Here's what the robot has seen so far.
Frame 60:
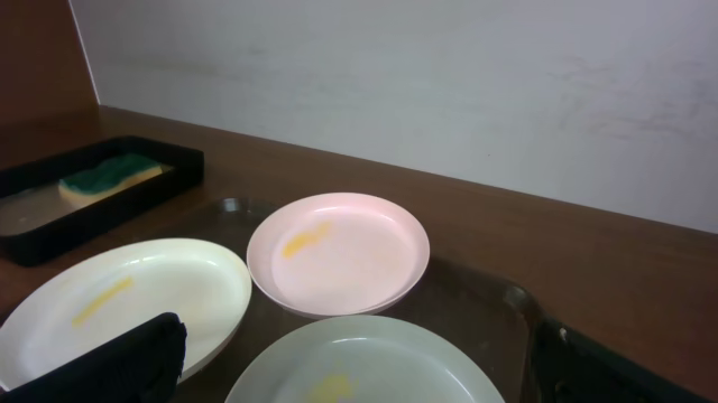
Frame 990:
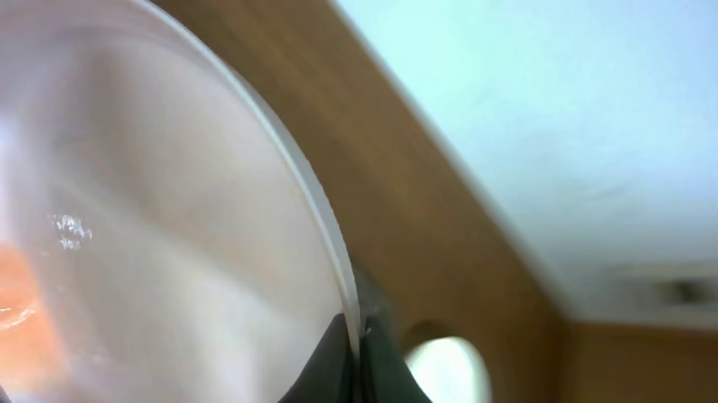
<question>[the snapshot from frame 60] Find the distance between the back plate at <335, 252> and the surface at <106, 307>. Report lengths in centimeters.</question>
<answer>22.1</answer>
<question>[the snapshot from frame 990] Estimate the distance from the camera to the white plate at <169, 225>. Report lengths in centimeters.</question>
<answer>12.0</answer>
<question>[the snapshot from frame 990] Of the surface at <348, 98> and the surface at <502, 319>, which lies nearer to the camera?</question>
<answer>surface at <348, 98></answer>
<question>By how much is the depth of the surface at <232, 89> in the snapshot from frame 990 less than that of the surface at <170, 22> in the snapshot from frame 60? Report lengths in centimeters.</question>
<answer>64.6</answer>
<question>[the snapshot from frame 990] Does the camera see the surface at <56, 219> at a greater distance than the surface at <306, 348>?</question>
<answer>Yes.</answer>
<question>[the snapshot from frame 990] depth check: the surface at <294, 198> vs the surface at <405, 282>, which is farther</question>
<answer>surface at <405, 282></answer>
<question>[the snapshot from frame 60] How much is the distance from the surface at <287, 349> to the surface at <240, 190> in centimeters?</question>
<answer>32.6</answer>
